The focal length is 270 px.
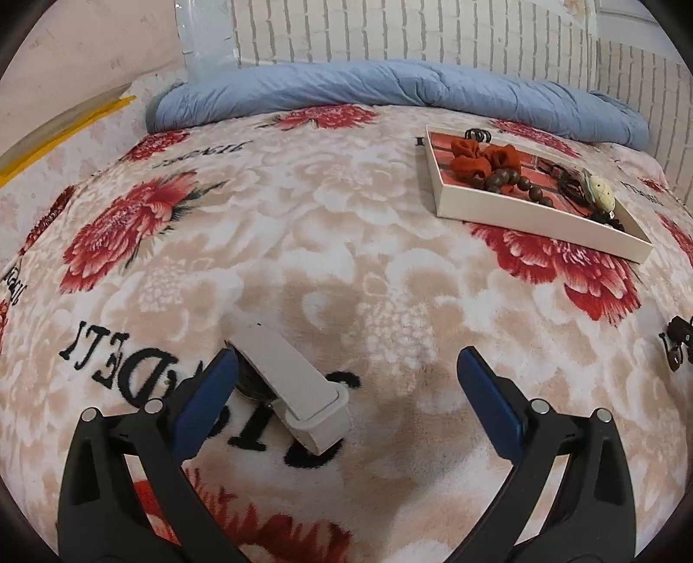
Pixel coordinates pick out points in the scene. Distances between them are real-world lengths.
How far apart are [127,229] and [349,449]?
0.355 meters

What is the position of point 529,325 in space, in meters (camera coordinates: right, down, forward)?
(0.129, 0.035, 0.154)

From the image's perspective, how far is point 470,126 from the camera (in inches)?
20.38

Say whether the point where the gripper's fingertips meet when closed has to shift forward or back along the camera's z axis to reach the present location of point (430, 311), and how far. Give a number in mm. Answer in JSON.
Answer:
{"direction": "forward", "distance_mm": 38}

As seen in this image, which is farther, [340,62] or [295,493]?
[340,62]

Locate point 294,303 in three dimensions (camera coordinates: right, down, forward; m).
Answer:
(-0.034, 0.018, 0.175)

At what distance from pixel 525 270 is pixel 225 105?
0.874m

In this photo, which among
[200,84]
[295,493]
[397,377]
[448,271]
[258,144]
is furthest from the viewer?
[200,84]

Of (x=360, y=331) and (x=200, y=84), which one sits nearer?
(x=360, y=331)

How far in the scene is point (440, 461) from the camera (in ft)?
0.333

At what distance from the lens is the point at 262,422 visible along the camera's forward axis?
0.392ft

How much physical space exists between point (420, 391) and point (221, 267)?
0.172 m

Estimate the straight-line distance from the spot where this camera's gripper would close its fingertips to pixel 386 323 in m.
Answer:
0.042

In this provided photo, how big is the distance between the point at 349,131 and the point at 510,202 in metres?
0.353

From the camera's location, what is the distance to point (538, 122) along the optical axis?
1.931ft

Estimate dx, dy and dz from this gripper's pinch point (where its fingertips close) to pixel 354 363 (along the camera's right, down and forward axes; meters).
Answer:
(0.005, 0.015, 0.015)

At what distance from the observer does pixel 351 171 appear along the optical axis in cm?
31.1

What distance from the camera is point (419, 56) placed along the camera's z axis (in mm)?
825

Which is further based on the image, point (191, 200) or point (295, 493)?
point (191, 200)

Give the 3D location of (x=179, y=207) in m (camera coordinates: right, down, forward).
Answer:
(-0.207, -0.085, 0.278)

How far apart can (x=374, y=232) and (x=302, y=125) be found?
0.418m

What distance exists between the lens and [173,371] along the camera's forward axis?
0.139 meters

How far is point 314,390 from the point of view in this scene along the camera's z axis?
0.101m

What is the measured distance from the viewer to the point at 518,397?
0.225ft

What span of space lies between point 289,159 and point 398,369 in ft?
1.076

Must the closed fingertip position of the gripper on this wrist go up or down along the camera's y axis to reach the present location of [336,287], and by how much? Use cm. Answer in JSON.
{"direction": "up", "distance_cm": 2.7}

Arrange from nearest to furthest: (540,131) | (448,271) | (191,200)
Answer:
1. (448,271)
2. (191,200)
3. (540,131)
